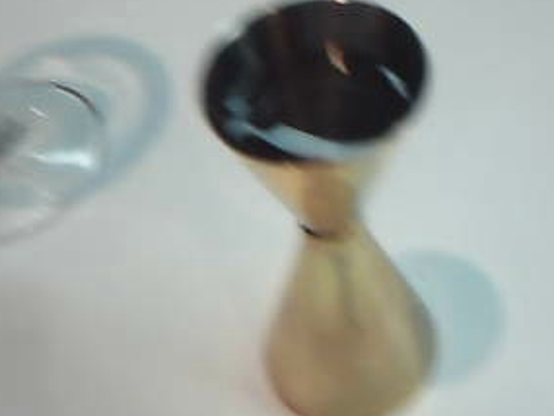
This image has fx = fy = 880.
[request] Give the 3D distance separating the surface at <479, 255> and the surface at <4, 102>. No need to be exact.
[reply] 19 centimetres
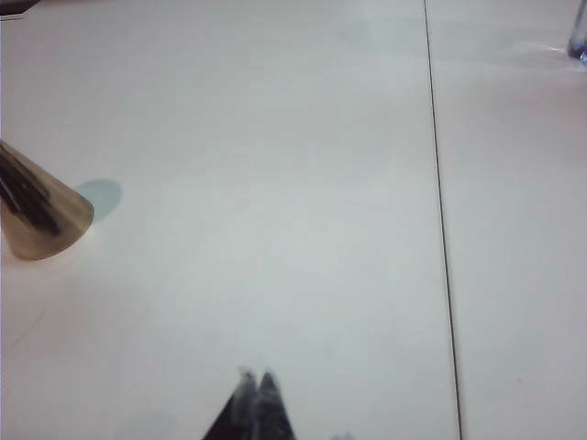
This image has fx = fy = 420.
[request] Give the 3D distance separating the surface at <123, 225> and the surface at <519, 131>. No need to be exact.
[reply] 25 centimetres
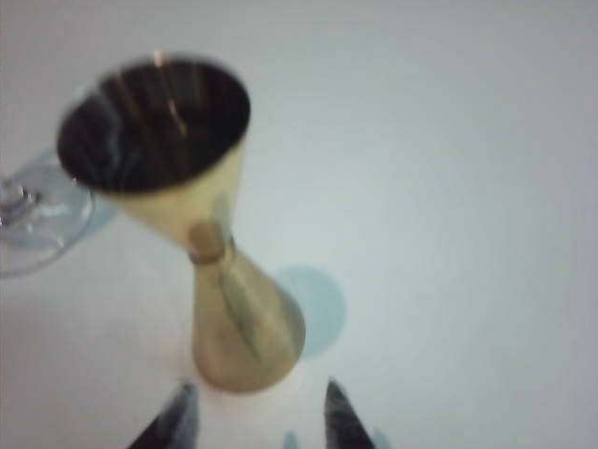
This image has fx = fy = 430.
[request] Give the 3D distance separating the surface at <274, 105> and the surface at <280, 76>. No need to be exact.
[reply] 3 centimetres
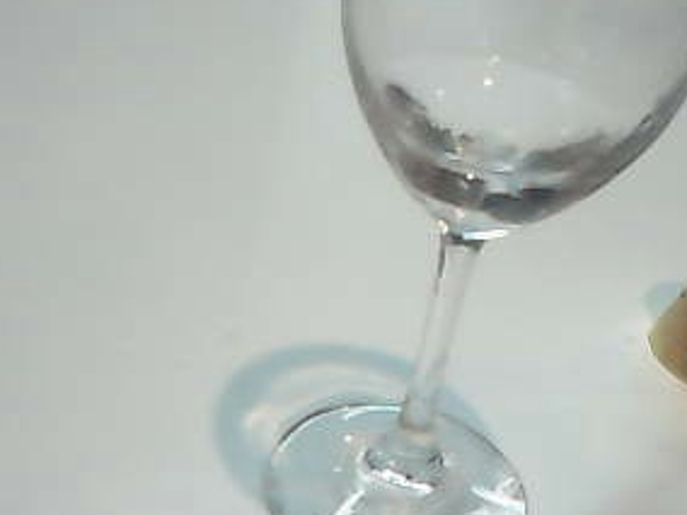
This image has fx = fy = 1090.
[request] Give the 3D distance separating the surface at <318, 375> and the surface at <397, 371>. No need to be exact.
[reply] 3 centimetres
